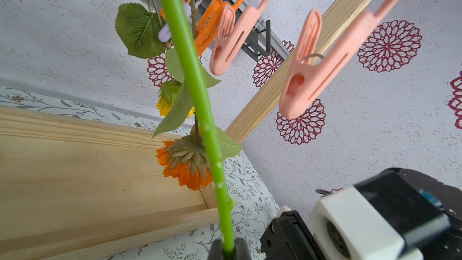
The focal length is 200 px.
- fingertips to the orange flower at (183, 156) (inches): 6.3
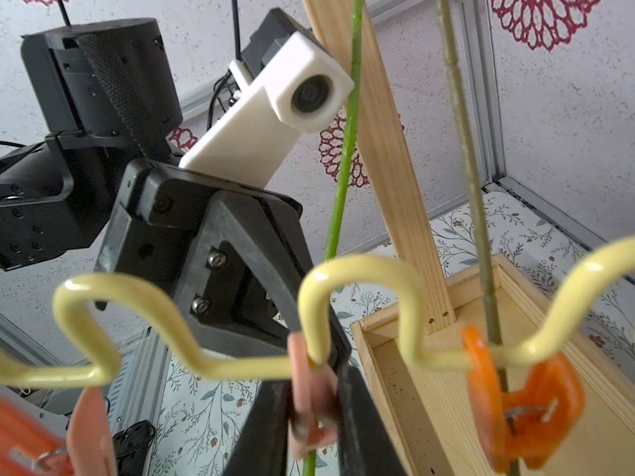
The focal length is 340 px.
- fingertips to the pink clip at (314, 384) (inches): 0.7
